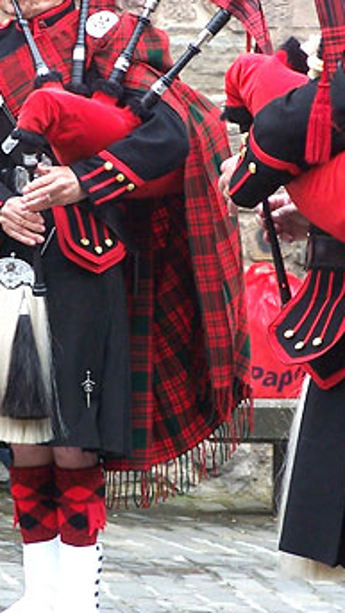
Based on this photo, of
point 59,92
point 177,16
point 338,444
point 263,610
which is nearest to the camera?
point 338,444

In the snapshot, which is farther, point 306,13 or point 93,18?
point 306,13

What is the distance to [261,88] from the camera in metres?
8.04

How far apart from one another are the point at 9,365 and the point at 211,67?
6664mm

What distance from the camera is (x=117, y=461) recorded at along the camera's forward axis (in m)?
11.4

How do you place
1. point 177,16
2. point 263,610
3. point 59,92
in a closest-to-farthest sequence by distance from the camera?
1. point 59,92
2. point 263,610
3. point 177,16

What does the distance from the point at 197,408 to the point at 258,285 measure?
5095 millimetres

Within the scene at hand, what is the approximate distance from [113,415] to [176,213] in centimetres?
80

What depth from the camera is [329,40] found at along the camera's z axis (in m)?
7.29

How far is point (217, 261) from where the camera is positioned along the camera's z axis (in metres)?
11.3

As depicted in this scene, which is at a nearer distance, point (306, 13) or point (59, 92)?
point (59, 92)

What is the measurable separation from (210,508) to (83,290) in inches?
248

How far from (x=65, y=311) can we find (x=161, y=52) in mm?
849

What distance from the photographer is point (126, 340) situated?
36.7ft

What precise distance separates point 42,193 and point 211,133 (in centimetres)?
96

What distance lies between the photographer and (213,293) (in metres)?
11.3

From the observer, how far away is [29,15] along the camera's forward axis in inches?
438

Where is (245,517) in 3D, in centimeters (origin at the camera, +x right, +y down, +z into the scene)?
(31, 88, 1693)

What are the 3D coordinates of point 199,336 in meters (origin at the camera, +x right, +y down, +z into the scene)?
(0.08, 0.09, 11.60)

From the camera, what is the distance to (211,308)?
1126cm

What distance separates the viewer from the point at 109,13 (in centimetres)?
1111

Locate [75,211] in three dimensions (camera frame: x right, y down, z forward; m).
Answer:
(-0.26, -0.25, 10.83)

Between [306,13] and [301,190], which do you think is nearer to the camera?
[301,190]
